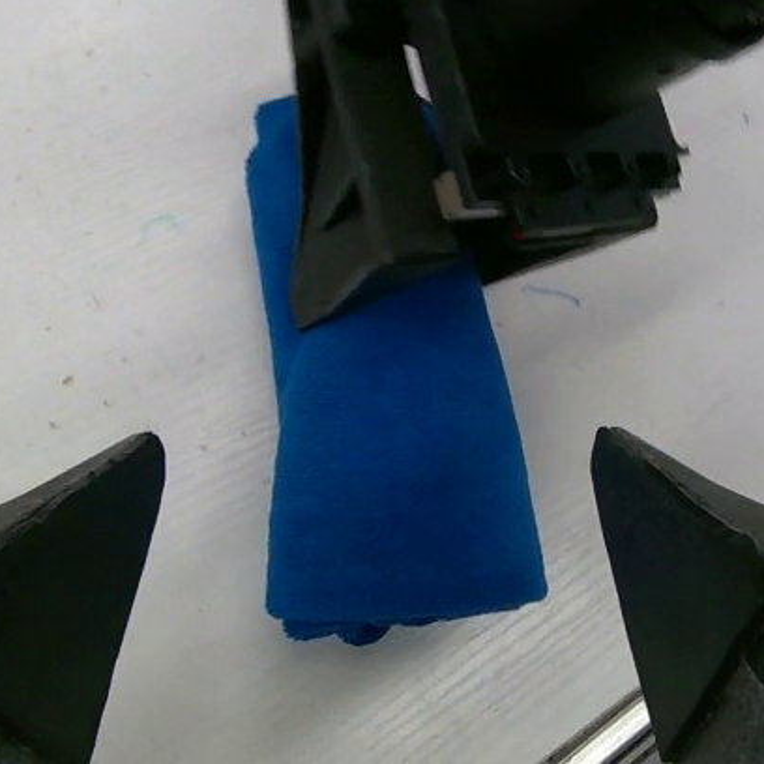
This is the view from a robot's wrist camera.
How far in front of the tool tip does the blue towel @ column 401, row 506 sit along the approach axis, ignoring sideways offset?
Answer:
about 1.4 cm
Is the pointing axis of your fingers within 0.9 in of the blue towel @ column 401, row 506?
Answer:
no
